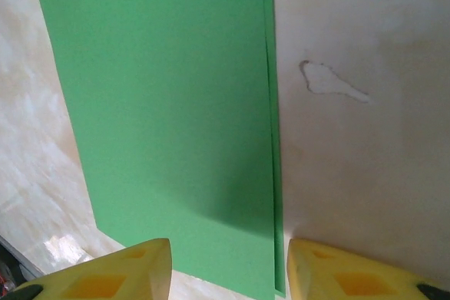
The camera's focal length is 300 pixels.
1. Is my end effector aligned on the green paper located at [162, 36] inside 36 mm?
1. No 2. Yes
1
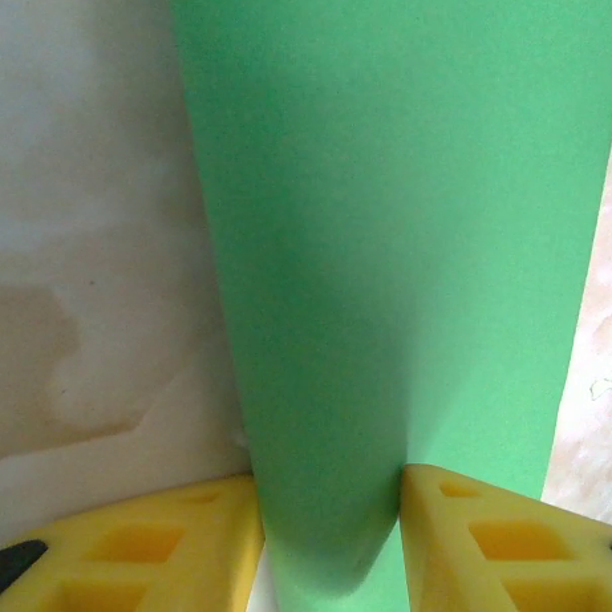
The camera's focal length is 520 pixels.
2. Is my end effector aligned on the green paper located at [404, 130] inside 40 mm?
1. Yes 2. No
2
